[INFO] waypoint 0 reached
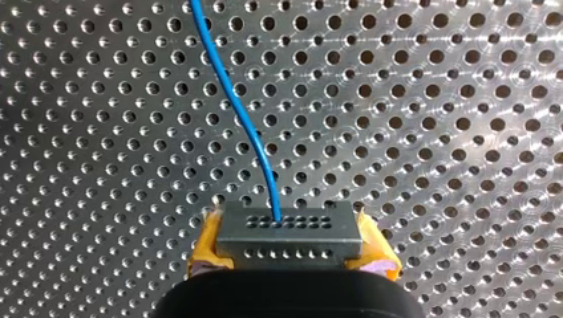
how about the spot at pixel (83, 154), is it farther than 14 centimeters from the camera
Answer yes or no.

Yes.

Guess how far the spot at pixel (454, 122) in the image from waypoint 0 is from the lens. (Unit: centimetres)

Estimated at 24.8 centimeters.

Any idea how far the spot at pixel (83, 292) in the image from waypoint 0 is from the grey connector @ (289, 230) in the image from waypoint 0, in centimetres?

It comes to 29.6 centimeters.

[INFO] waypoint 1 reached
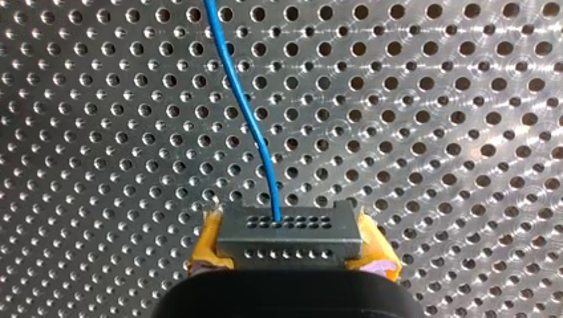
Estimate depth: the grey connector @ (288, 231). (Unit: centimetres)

Estimated at 11.7 centimeters.

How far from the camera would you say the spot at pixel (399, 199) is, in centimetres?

About 26.4 centimeters.

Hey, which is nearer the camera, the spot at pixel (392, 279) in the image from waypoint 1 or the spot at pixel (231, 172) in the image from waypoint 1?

The spot at pixel (392, 279) in the image from waypoint 1 is nearer the lens.

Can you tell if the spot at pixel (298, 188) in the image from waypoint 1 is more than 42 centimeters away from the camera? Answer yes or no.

No.

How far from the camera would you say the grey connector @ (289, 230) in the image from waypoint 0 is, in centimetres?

11.7 centimeters.

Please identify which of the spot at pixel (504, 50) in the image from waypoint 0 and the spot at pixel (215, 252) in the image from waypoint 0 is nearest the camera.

The spot at pixel (215, 252) in the image from waypoint 0 is in front.

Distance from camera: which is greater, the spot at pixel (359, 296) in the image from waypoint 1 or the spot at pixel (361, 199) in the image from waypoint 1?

The more distant is the spot at pixel (361, 199) in the image from waypoint 1.

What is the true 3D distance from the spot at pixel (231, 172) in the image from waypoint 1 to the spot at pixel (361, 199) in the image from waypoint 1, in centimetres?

approx 9.1 centimeters

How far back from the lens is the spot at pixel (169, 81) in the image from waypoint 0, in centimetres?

About 26.7 centimeters.

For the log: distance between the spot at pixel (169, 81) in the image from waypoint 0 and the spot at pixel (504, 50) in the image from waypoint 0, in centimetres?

~20.6 centimeters

